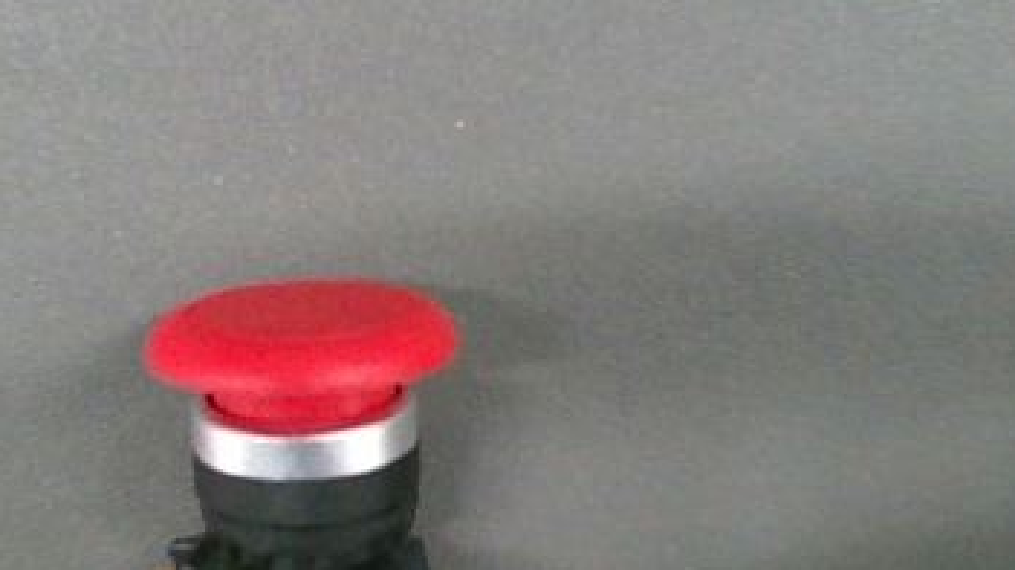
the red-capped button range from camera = 5 inches
